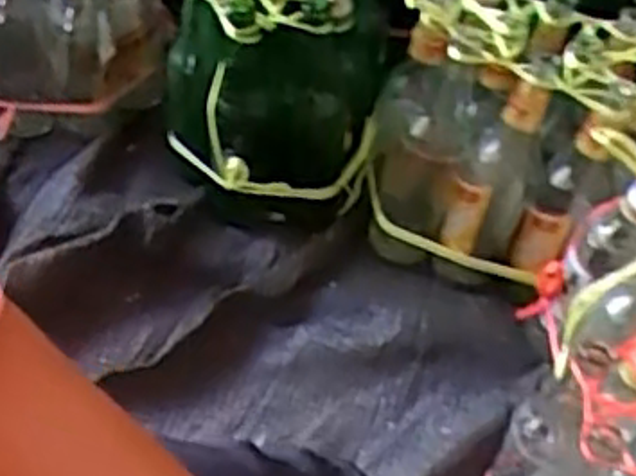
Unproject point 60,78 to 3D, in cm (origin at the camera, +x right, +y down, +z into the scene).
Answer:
(-28.5, -17.7, 113.7)

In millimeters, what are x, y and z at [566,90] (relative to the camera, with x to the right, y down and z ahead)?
(221, -131, 925)

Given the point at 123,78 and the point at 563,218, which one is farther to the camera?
the point at 123,78

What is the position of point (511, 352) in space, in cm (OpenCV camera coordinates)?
(18.6, 11.1, 100.5)

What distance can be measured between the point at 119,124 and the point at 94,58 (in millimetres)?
83

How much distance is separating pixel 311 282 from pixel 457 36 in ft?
0.972

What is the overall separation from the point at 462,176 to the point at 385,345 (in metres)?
0.179

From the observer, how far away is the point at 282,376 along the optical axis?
3.330 feet

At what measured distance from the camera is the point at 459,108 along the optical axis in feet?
3.373

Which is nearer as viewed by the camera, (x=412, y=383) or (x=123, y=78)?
(x=412, y=383)

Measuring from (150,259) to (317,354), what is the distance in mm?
195

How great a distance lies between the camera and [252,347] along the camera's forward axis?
1012 mm

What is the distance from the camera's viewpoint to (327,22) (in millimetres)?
954

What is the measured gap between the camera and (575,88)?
36.97 inches

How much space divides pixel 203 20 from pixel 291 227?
0.811 feet

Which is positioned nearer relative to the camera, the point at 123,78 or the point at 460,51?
the point at 460,51

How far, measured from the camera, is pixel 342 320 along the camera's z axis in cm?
102.7

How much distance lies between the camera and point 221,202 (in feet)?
3.607

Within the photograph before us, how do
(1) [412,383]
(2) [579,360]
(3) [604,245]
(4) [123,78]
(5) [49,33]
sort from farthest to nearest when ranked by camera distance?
(4) [123,78] > (5) [49,33] > (1) [412,383] > (3) [604,245] > (2) [579,360]

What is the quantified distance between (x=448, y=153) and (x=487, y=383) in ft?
0.730

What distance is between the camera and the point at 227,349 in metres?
1.019

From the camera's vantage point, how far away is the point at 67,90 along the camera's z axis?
3.758ft

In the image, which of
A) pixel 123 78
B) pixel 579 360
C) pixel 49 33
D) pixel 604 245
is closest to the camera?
pixel 579 360
